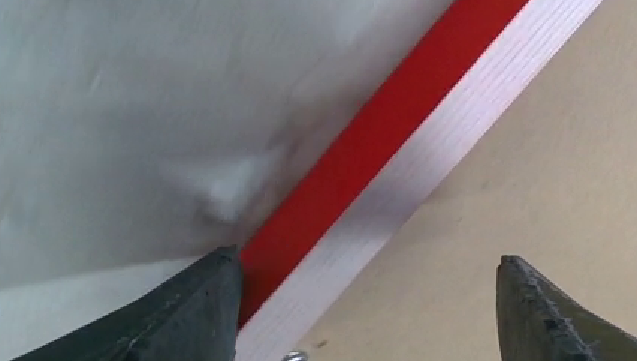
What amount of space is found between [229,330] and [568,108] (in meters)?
0.102

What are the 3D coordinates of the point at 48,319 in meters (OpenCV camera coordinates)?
(-0.060, 0.031, 0.154)

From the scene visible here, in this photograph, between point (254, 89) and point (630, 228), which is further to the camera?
point (630, 228)

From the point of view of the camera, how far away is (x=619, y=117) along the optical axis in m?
0.174

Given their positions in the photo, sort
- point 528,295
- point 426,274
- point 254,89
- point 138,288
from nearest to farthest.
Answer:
point 528,295, point 254,89, point 138,288, point 426,274

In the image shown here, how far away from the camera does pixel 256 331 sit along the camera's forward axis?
0.482 feet

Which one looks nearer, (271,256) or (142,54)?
(142,54)

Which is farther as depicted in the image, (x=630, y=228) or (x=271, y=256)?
(x=630, y=228)

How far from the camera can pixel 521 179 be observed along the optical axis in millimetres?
174

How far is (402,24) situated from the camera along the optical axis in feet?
0.441

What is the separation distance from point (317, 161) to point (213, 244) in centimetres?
3.2

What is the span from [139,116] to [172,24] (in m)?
0.020

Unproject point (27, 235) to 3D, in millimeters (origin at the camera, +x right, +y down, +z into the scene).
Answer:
(-58, 11, 139)

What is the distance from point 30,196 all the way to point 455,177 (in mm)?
96

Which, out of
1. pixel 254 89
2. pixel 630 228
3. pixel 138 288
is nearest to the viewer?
pixel 254 89

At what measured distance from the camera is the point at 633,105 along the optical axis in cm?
17.3

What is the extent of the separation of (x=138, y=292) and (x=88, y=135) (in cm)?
4.4

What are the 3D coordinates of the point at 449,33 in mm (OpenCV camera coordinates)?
(28, -31, 133)

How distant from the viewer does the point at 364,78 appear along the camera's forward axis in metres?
0.139

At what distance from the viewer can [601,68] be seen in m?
0.160

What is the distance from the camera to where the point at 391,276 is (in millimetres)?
179

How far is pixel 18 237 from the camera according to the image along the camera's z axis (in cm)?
13.9
